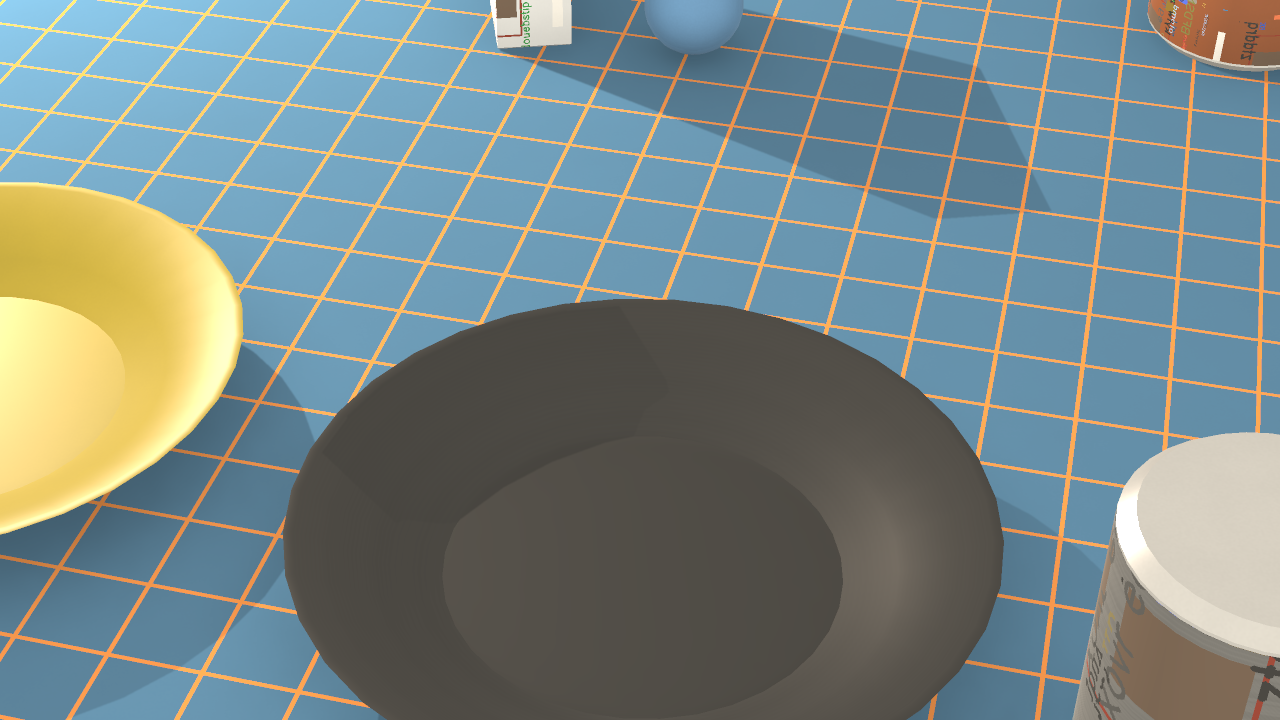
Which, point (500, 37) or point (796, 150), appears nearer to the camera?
point (796, 150)

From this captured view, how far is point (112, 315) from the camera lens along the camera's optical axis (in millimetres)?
707

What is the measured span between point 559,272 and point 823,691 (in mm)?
218

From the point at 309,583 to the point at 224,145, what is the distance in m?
0.265

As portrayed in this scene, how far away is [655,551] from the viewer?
24.61 inches

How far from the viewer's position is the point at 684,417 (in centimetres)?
66.8

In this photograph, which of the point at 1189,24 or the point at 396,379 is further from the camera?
the point at 1189,24

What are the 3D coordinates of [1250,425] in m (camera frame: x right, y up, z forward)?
(0.196, -0.021, 0.679)

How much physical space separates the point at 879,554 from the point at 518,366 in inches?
5.22

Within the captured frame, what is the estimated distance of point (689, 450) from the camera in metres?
0.661

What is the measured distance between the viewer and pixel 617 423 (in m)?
0.668

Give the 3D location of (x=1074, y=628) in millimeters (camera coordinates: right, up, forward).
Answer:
(125, -77, 608)

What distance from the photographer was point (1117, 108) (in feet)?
2.714

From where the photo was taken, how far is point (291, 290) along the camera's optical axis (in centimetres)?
72.9

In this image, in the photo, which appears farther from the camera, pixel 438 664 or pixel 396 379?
pixel 396 379

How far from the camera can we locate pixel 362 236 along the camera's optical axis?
755 millimetres
